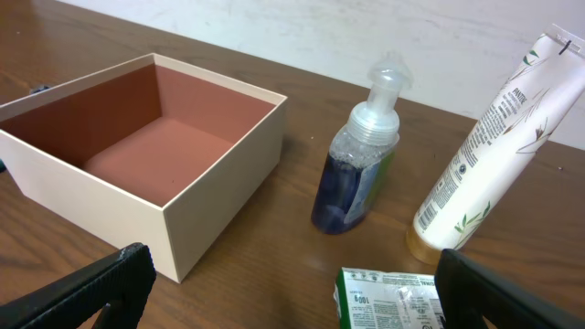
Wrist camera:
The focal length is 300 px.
What planar nudge makes the fingers point straight at the green-and-white packet @ [387, 301] in centimetres?
=> right: 7.4 cm, down: 11.9 cm
how far is the white tube @ [541, 90] off the gripper line vertically in the hand cam
I need it in centimetres.
=> up: 3.5 cm
Give the straight-line distance between the container @ [141, 146] and the tool tip. I need it in centimetres.
=> 33.1 cm
Which side of the fingers is the white tube @ [541, 90] on, and how far over in centimetres?
=> right: 16.4 cm
